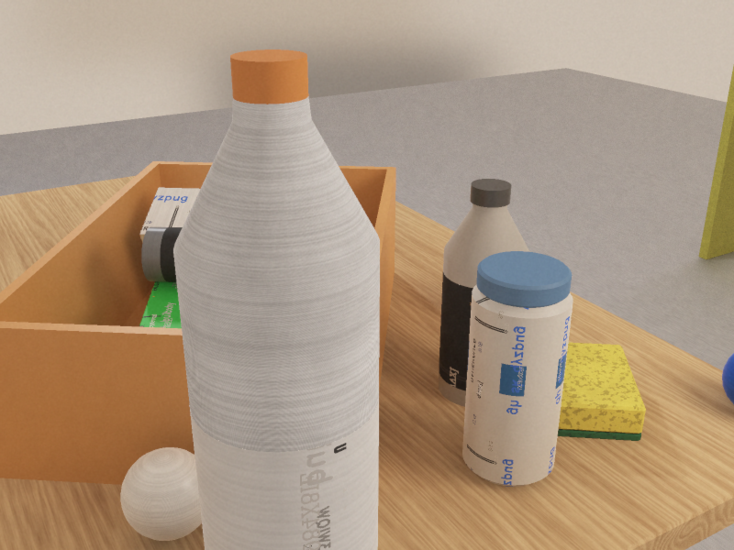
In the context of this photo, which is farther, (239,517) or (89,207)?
(89,207)

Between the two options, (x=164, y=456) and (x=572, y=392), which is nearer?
(x=164, y=456)

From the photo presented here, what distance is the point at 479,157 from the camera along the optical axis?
4179mm

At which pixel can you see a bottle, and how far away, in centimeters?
(281, 328), 31.5 centimeters

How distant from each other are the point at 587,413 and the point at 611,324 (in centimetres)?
20.1

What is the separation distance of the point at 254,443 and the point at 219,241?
0.09m

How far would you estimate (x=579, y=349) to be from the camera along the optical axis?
2.210 ft

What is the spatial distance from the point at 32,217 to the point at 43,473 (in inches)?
22.62

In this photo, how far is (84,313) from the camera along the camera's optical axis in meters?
0.68

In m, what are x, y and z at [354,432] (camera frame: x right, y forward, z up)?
(-0.005, 0.353, -0.069)

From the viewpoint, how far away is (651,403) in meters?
0.65

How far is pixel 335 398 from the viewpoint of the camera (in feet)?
1.11

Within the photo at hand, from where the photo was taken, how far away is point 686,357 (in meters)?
0.72

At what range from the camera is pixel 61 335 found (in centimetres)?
51.4

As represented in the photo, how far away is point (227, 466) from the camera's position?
1.145 feet

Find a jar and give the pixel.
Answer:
[516, 366]

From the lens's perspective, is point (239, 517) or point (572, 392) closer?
point (239, 517)

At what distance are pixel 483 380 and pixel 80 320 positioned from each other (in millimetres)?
349

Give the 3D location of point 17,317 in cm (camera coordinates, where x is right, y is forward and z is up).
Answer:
(-24.7, 57.1, -3.0)
